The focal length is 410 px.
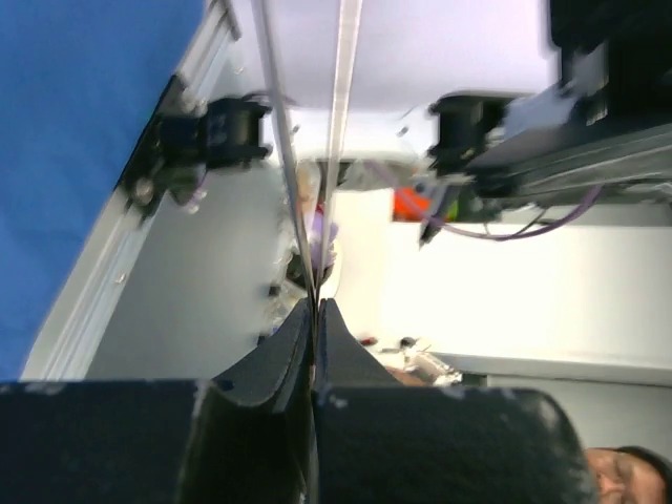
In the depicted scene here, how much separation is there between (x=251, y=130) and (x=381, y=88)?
397 millimetres

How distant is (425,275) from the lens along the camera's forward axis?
2.71 metres

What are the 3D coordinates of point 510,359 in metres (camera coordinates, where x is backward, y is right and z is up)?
(-2.438, 1.050, -0.610)

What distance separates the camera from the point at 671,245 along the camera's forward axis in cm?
259.8

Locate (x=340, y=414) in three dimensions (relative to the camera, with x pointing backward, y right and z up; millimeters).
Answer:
(-32, 1, -12)

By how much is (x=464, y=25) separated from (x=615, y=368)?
2434mm

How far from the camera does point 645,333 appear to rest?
7.886ft

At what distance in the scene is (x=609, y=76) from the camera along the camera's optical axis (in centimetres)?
14.0

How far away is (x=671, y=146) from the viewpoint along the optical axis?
102 millimetres

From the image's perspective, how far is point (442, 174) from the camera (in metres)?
0.46

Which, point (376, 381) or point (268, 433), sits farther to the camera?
point (376, 381)

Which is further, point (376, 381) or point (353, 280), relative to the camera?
point (353, 280)

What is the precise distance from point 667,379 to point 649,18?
3.00m

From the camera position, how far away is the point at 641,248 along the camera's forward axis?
8.570 feet

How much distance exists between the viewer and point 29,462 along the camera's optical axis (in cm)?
3.0

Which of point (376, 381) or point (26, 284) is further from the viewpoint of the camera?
point (26, 284)

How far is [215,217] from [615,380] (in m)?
2.73
